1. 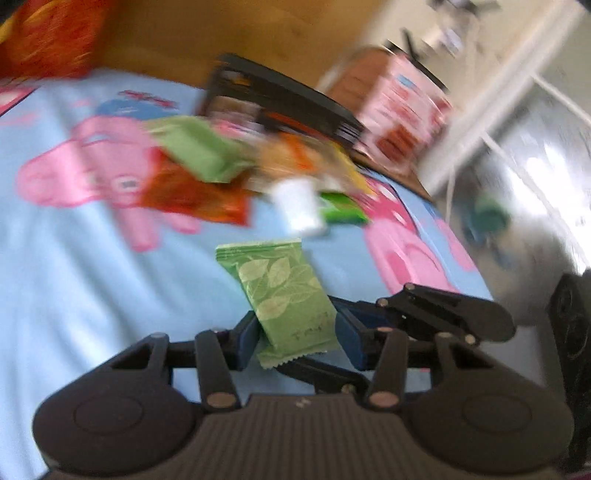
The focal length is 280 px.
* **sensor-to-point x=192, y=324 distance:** 13.8 cm
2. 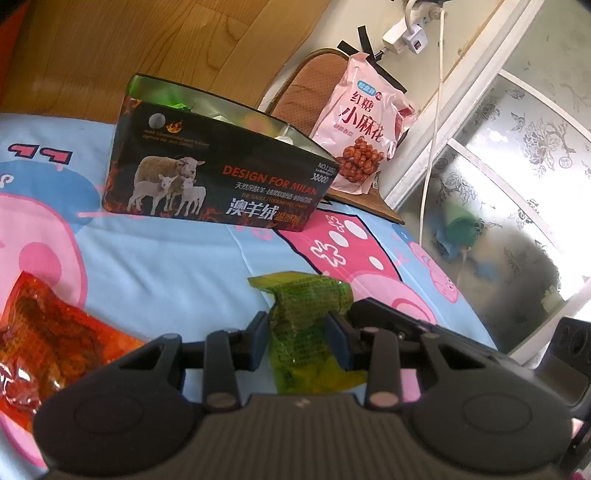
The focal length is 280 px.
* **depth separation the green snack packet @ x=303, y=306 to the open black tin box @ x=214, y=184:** 3.8 cm
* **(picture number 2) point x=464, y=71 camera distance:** 49.7 cm
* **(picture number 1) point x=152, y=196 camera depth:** 17.2 cm
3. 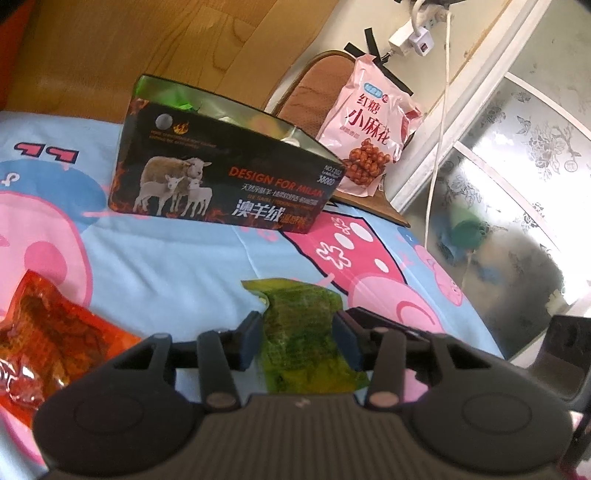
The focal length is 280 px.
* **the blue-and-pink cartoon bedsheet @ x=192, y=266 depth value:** 17.1 cm
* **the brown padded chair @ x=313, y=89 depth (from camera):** 40.2 cm
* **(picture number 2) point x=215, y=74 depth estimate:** 32.4 cm
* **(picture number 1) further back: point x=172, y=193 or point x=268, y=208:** point x=268, y=208
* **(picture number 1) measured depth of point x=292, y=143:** 25.3 cm
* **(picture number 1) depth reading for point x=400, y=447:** 4.1 cm
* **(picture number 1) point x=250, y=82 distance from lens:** 24.4 cm
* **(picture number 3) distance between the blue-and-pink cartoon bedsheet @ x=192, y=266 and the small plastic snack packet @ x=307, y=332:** 8.5 cm
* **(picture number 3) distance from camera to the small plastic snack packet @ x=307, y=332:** 15.2 cm
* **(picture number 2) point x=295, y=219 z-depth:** 27.1 cm
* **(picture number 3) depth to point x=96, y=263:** 12.7 cm
